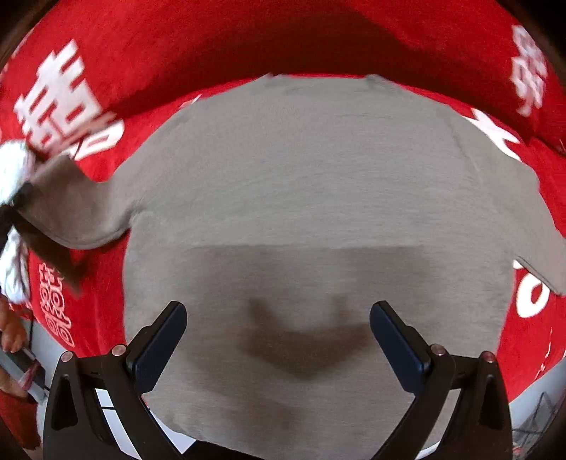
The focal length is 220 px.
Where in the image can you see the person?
[12,170]

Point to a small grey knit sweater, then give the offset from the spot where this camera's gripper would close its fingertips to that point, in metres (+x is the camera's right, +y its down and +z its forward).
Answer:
(311,184), offset (0.024, -0.079, 0.041)

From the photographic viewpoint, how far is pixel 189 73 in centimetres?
22.9

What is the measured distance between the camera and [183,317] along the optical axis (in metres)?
0.11

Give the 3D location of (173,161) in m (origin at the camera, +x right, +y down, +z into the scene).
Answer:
(-0.113, -0.081, 0.202)

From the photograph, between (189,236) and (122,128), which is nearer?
(189,236)

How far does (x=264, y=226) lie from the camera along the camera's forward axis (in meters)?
0.17

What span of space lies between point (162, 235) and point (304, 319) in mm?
150

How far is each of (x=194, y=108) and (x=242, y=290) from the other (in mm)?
216

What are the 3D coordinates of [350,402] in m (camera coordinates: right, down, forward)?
(0.054, 0.127, 0.129)

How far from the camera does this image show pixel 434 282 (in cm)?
13.9

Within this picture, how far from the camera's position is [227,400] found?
5.81 inches

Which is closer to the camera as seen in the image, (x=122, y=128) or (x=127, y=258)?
(x=127, y=258)

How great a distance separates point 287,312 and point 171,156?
19.5cm

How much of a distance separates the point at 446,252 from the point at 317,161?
0.13 metres

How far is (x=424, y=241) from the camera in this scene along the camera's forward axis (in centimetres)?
14.6

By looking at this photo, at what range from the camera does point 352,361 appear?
13.8 cm

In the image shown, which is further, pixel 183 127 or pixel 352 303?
pixel 183 127

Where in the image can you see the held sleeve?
(71, 198)

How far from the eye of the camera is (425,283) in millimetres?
140
